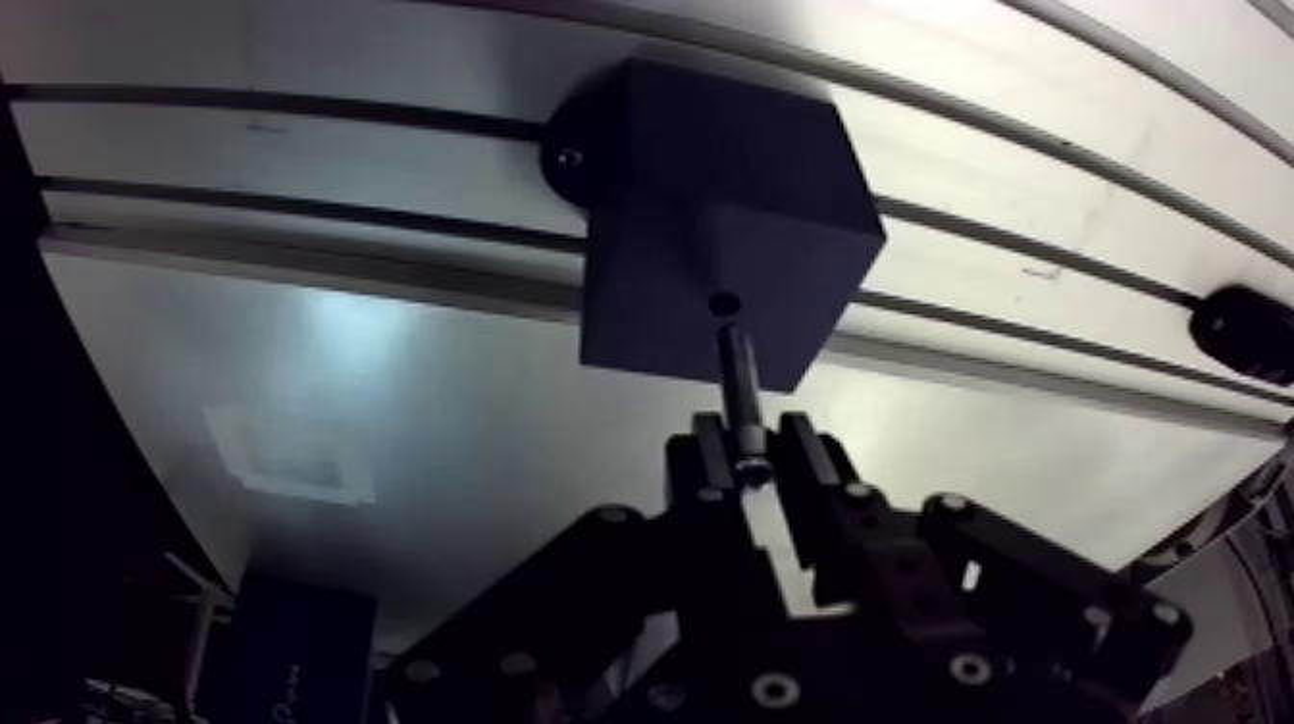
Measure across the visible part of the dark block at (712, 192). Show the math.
True size ≈ 9.8 cm
Edges: (687, 377), (728, 80)
Apparent size = √((728 - 687)² + (377 - 80)²) = 300 px
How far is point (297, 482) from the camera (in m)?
0.42
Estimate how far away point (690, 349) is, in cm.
23.1
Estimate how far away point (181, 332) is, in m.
0.31
